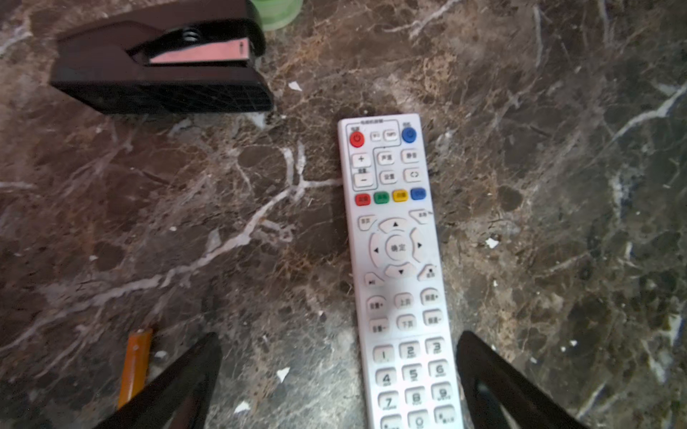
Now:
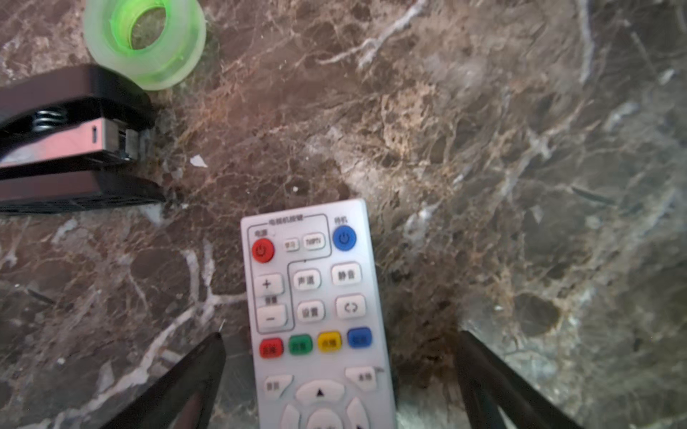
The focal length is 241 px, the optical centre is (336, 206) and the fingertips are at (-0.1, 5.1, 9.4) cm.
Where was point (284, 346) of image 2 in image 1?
[371, 198]
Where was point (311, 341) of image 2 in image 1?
[388, 195]
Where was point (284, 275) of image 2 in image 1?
[371, 155]
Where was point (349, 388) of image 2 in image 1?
[412, 221]
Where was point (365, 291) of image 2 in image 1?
[421, 166]
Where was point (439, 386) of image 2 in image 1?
[455, 241]
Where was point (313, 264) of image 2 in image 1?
[389, 149]
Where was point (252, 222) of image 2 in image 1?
[349, 121]
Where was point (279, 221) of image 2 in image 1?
[367, 122]
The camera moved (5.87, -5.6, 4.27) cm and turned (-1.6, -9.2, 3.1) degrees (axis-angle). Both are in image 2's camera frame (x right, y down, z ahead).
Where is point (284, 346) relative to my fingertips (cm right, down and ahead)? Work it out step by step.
Match in image 1: (371, 198)
Lens distortion: small
Corrected for the turn = (371, 198) rotated by (1.6, 9.2, -3.1) degrees = (411, 188)
Shift in y = 188 - 346 = -158 px
Pixels from centre = 188 - 206 = -18 px
Depth = (focal length * move down - pixels from centre * move ahead) / shift = (241 * (-5.6) - (-18) * 4.27) / (-158) = (-1349.6 - (-76.86)) / (-158) = -1272.74 / (-158) = 8.1 cm
Right of the camera ≈ -1.7 cm
Down from the camera ≈ 4.4 cm
From the fingertips = (right, down, depth) - fingertips = (-1.7, 4.4, 8.1) - (-0.1, 5.1, 9.4) = (-1.6, -0.7, -1.3) cm
Between the fingers? maybe
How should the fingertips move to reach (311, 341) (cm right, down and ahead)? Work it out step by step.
Match in image 1: (388, 195)
Lens distortion: small
Corrected for the turn = (388, 195) rotated by (1.6, 9.2, -3.1) degrees = (430, 183)
Shift in y = 183 - 341 = -158 px
Pixels from centre = 183 - 206 = -23 px
Depth = (focal length * move down - pixels from centre * move ahead) / shift = (241 * (-5.6) - (-23) * 4.27) / (-158) = (-1349.6 - (-98.21)) / (-158) = -1251.39 / (-158) = 7.9 cm
Right of the camera ≈ -0.8 cm
Down from the camera ≈ 4.1 cm
From the fingertips = (right, down, depth) - fingertips = (-0.8, 4.1, 7.9) - (-0.1, 5.1, 9.4) = (-0.7, -1.0, -1.5) cm
Between the fingers? maybe
